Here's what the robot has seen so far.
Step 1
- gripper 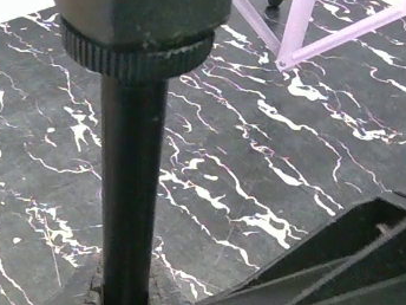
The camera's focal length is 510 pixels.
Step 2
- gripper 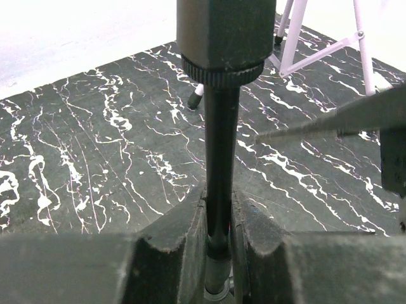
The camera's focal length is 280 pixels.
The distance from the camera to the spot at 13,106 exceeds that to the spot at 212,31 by four hundred sixteen millimetres.
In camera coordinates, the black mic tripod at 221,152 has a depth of eighty-nine millimetres.
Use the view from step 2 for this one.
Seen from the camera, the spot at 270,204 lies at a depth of three hundred forty-two millimetres.
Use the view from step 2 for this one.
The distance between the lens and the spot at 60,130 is four hundred thirty-eight millimetres.
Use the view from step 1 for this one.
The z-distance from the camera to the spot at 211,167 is four hundred forty-one millimetres.
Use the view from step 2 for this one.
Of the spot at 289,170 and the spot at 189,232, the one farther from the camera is the spot at 289,170.
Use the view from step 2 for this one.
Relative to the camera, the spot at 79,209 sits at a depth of three hundred forty-four millimetres.
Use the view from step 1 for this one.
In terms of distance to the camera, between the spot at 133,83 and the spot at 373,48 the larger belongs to the spot at 373,48.
